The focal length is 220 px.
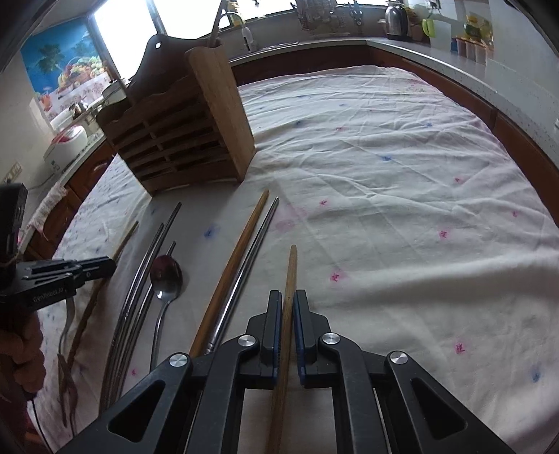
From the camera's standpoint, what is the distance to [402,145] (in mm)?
192

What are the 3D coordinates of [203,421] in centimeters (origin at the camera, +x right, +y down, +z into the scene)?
(-1.9, 4.6, 3.6)

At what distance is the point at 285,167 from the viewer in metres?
0.211

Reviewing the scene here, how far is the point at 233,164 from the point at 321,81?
0.315 m

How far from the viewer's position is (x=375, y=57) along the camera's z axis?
734mm

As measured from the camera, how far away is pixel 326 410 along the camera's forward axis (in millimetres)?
81

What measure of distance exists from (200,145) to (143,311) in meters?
0.155

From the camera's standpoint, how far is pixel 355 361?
0.190 ft

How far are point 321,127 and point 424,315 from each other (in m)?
0.228

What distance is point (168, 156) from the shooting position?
0.669ft

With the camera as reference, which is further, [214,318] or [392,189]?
[392,189]

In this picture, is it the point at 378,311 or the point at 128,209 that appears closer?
the point at 378,311

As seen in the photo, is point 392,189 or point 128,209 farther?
point 128,209

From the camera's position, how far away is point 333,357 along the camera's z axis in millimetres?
65

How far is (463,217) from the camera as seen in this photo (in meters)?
0.123

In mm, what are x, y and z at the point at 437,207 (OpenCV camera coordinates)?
(119, -16, 136)

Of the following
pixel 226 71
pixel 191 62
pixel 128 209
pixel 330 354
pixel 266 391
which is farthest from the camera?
pixel 128 209

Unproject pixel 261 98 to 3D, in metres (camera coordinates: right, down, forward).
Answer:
(-0.037, -0.252, 0.382)

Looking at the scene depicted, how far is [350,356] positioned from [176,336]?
0.393ft

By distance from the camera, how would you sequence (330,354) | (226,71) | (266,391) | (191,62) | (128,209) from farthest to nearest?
(128,209)
(226,71)
(191,62)
(266,391)
(330,354)

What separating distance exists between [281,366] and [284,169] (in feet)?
0.554

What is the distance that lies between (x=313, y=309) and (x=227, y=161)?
0.153m

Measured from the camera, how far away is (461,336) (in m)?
0.080
